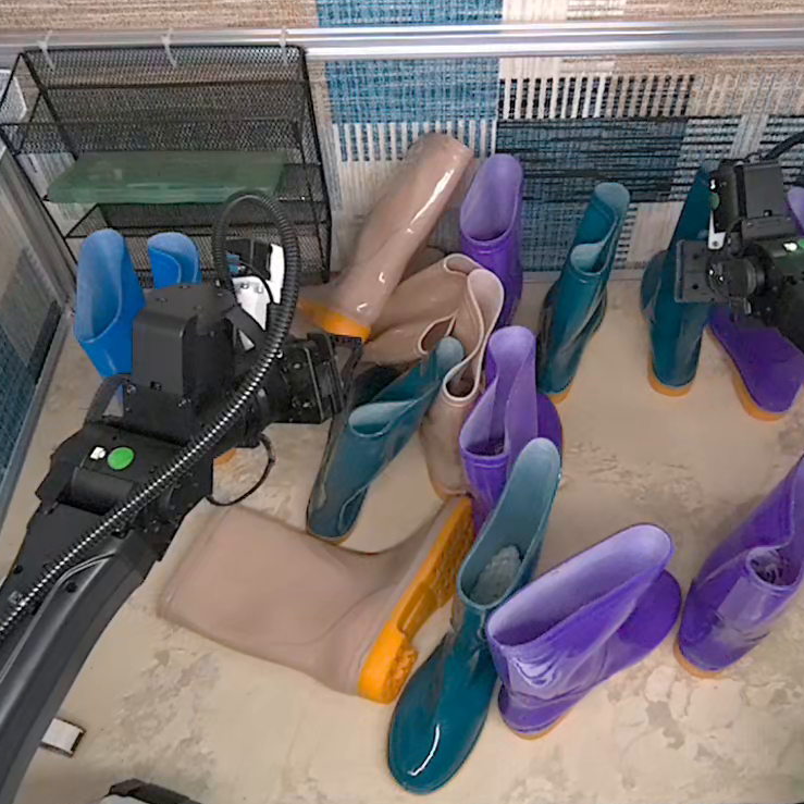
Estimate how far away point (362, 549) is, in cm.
95.0
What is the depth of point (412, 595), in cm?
85.6
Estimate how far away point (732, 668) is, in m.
0.860
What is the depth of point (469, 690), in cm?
80.3
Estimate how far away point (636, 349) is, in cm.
113.6
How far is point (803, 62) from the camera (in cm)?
101.1
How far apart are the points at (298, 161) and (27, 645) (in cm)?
80.1
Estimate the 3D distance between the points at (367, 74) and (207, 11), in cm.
19.7
